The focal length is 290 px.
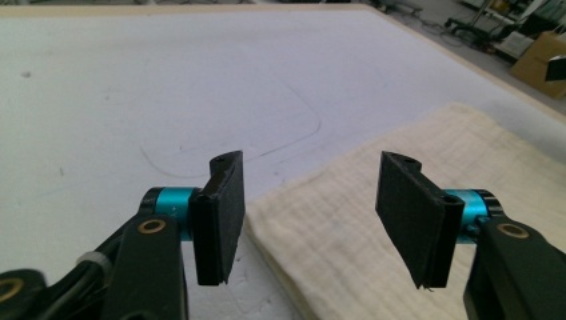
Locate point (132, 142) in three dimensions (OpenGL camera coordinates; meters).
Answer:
(-0.097, 0.012, -0.187)

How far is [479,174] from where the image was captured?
0.250 metres

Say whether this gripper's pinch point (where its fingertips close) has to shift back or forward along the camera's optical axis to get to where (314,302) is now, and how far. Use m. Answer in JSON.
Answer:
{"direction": "forward", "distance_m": 0.030}

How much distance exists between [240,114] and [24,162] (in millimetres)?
137

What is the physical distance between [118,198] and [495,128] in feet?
1.144

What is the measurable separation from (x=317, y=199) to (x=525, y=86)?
3.058 metres

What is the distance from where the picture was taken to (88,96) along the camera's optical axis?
0.206 m

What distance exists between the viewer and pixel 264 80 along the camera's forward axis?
276 mm

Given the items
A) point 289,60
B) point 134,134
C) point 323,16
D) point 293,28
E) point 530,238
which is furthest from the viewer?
point 323,16

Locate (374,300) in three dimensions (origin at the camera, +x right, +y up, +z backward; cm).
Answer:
(4.8, -7.4, -15.1)

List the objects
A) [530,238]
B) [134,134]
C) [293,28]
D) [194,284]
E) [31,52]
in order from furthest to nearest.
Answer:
1. [293,28]
2. [31,52]
3. [134,134]
4. [194,284]
5. [530,238]

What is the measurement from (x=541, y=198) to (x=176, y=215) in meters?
0.307

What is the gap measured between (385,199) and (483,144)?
0.809 feet

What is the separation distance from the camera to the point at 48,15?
27.0 centimetres

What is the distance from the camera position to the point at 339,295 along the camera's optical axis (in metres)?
0.149

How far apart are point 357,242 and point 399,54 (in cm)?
33.5

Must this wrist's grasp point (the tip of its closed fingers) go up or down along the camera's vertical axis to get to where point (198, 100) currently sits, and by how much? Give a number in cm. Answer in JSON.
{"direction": "up", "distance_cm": 5.5}

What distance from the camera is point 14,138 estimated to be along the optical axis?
168mm

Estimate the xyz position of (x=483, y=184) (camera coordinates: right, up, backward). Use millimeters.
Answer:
(168, -20, -241)

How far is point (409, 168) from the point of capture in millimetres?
88

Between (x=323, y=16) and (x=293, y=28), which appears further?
(x=323, y=16)

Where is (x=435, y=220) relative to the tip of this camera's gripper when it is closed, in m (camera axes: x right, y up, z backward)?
(0.027, -0.007, 0.044)

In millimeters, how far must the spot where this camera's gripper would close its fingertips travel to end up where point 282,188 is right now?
77

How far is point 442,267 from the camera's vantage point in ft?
0.232

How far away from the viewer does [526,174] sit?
26.8 centimetres

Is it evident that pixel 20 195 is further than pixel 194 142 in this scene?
No
